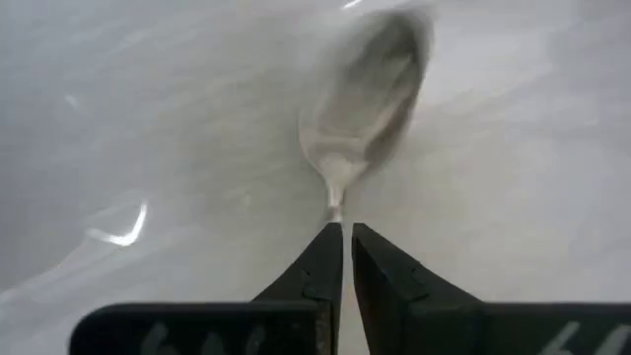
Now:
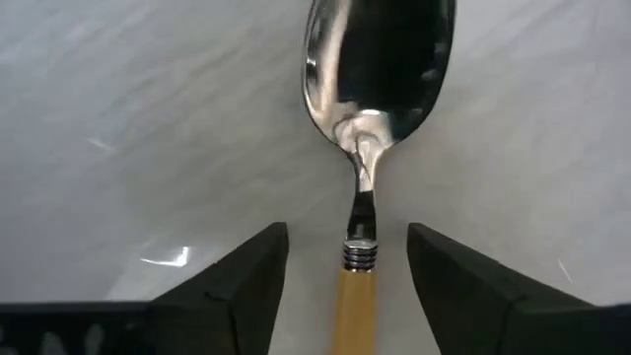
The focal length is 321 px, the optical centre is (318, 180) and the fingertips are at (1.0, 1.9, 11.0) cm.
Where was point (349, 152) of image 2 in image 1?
[323, 174]
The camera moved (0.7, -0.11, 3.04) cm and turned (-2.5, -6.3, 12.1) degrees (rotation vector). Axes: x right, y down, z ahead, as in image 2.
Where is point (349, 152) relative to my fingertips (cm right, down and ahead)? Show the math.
In image 1: (323, 174)
Lens distortion: small
Without the rotation = (323, 174) rotated by (2.5, 6.3, -12.1) degrees = (355, 155)
Parallax in x = 355 - 349 = 6 px, too small to triangulate
Depth ≈ 9.8 cm
Right of the camera = (x - centre x) * depth / focal length = (349 - 318) * 9.8 / 321 = 0.9 cm
Down from the camera = (y - centre y) * depth / focal length = (152 - 180) * 9.8 / 321 = -0.9 cm
From the fingertips = (right, down, depth) - fingertips = (0.9, -0.9, 9.8) - (1.0, 1.9, 11.0) = (-0.1, -2.8, -1.2) cm
Between the fingers? no
